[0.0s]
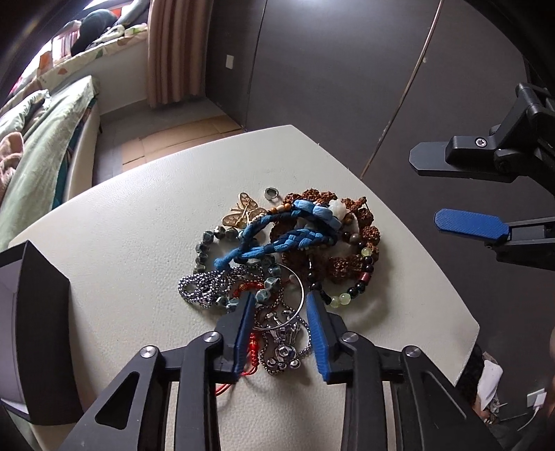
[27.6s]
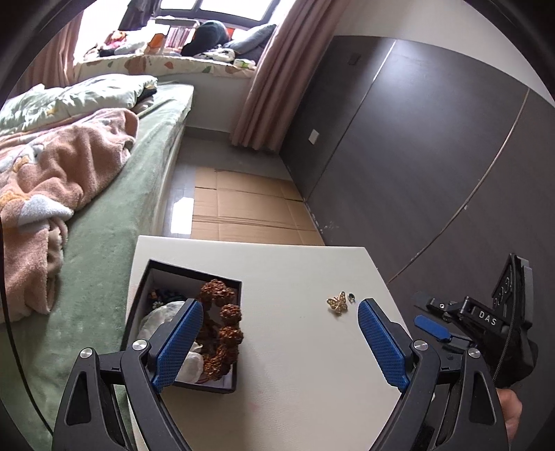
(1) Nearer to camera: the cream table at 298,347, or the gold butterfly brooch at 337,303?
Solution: Looks like the cream table.
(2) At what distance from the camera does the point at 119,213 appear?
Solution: 27.4 centimeters from the camera.
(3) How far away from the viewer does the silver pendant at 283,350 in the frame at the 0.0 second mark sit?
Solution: Estimated at 11.5 centimeters.
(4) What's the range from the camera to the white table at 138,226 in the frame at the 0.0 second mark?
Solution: 15.0 centimeters or so.
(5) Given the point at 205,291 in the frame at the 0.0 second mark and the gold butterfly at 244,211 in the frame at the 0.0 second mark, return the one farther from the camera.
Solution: The more distant is the gold butterfly at 244,211 in the frame at the 0.0 second mark.
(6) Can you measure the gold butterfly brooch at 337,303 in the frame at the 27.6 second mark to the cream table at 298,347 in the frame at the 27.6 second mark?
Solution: Estimated: 10.0 centimeters.
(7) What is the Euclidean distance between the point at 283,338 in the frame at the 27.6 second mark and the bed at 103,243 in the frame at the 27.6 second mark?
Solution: ~28.3 centimeters
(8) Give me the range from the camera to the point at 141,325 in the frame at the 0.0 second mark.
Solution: Looks like 11.1 centimeters.
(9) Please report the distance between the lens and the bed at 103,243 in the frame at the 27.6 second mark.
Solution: I'd estimate 22.9 centimeters.
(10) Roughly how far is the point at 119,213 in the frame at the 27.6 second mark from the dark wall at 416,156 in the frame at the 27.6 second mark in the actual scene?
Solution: I get 89.5 centimeters.
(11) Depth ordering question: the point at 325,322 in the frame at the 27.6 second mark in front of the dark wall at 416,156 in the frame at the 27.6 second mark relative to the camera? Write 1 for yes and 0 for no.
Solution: 1
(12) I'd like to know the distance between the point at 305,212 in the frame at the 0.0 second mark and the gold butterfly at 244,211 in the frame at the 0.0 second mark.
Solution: ~5.2 centimeters
